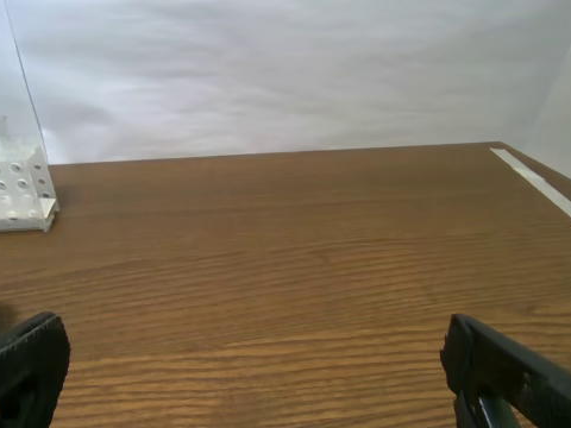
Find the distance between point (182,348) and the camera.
299 mm
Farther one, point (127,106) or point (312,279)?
point (127,106)
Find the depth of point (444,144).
711 mm
